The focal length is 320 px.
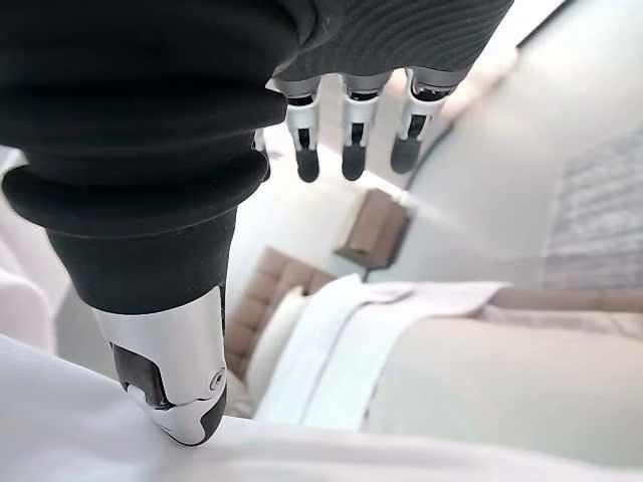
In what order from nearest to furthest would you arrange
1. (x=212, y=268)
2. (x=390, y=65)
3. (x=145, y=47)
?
(x=145, y=47) → (x=212, y=268) → (x=390, y=65)

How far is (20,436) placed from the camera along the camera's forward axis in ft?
0.364

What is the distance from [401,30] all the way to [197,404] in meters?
0.110

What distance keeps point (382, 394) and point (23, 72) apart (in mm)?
715

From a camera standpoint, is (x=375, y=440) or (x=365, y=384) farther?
(x=365, y=384)

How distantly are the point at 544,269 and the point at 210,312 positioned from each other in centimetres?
120.1

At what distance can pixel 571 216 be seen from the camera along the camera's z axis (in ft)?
3.261

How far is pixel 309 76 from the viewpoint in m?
0.103

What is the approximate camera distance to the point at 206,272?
6.4cm

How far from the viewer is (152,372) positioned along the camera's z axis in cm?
6.8

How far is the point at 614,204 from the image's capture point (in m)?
0.871

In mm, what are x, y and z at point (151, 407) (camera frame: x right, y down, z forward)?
(-38, 36, 76)

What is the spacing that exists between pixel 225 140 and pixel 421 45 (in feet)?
0.233

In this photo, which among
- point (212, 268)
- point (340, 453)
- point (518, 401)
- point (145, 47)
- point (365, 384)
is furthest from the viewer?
point (365, 384)

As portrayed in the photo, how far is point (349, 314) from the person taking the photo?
1091 mm

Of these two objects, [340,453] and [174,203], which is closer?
[174,203]

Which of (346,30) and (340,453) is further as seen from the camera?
(340,453)

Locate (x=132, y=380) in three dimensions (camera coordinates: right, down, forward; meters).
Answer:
(-0.039, 0.028, 0.070)

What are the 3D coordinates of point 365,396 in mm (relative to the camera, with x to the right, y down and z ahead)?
(130, 318, 716)

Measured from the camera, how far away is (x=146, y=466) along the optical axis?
0.107 metres

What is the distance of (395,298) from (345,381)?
0.379 m

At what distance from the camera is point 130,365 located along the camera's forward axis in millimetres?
67

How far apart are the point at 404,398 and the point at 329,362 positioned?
0.470 m
